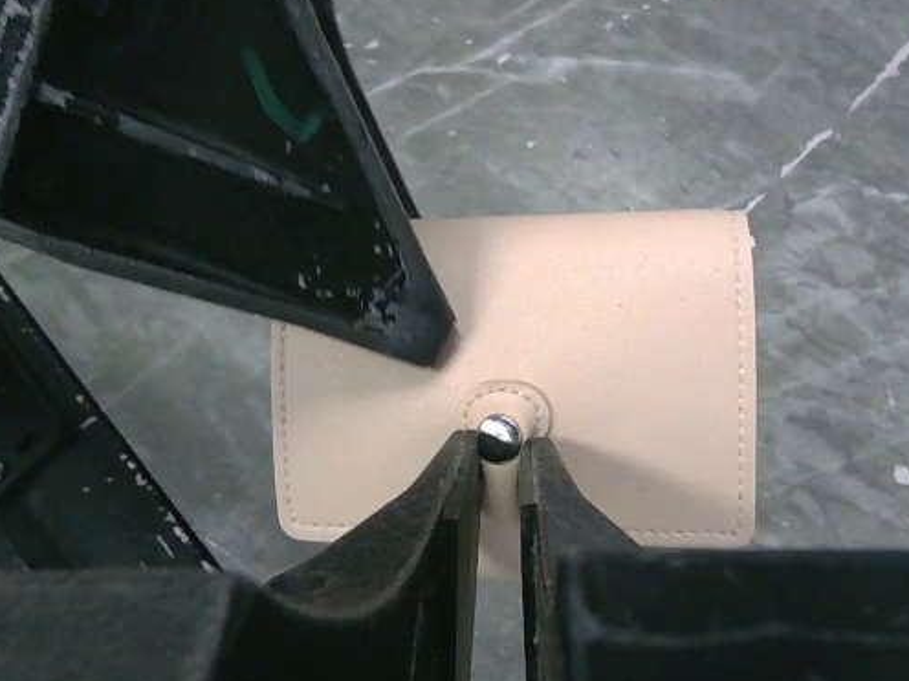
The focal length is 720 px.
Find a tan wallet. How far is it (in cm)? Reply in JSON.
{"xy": [605, 326], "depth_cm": 15.0}
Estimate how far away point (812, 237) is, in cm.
30.1
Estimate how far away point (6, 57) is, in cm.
10.9
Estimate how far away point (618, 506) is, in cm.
15.2
